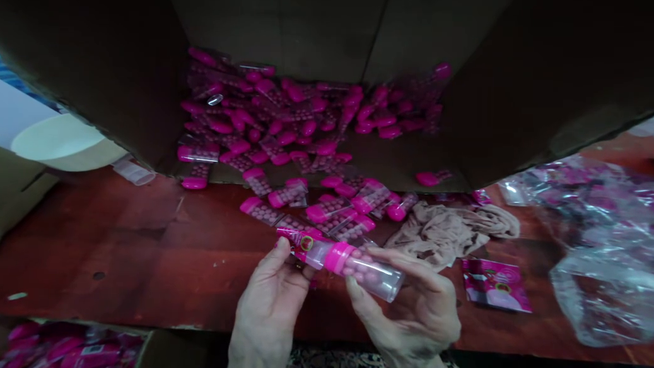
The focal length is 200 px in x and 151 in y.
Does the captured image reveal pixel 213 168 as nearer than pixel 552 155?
No

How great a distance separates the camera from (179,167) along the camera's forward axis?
1.059 ft

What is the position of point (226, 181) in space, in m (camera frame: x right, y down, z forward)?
(-0.185, -0.007, 0.342)

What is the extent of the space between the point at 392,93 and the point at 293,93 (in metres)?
0.213

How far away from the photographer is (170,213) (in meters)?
0.295

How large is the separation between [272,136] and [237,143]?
0.233 feet

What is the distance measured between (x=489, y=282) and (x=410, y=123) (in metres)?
0.387

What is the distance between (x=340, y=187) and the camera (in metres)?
0.344

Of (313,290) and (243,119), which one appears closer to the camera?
(313,290)

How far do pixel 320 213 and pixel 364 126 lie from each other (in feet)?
0.917

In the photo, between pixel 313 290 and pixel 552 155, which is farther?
pixel 552 155

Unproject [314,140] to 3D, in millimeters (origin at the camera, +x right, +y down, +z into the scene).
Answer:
(-28, -117, 414)

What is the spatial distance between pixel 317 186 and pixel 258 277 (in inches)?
8.53

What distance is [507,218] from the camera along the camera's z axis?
345mm

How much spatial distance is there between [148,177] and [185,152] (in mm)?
94

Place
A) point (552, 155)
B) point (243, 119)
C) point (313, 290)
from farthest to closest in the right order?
1. point (243, 119)
2. point (552, 155)
3. point (313, 290)

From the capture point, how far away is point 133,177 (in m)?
0.311

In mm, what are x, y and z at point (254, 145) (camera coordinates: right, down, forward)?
(-146, -103, 385)

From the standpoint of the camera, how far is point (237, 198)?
332 mm

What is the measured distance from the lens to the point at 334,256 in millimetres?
194

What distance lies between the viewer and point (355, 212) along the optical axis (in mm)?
311

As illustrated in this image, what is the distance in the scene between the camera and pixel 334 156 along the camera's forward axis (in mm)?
383

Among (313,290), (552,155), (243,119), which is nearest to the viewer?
(313,290)
